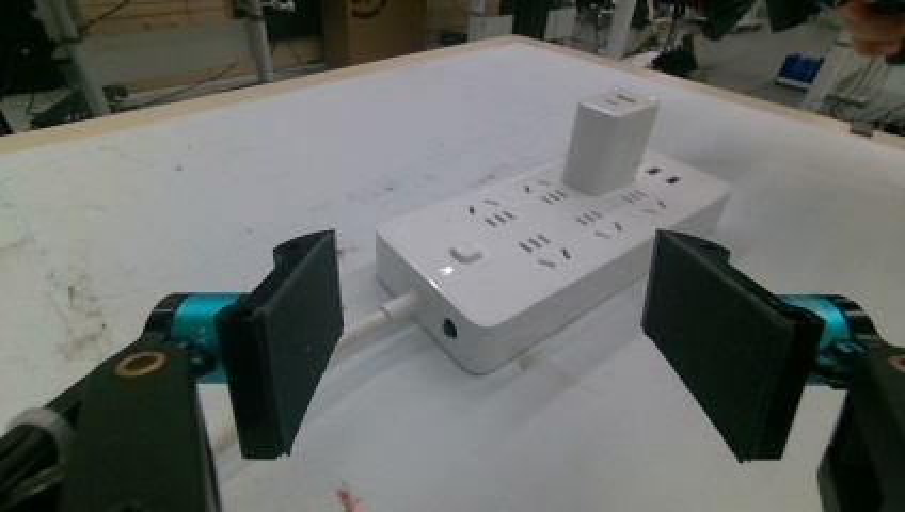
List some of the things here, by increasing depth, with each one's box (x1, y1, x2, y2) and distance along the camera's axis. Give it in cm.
white power strip: [376, 134, 728, 373], 21.0 cm
white charger adapter: [563, 90, 660, 196], 24.8 cm

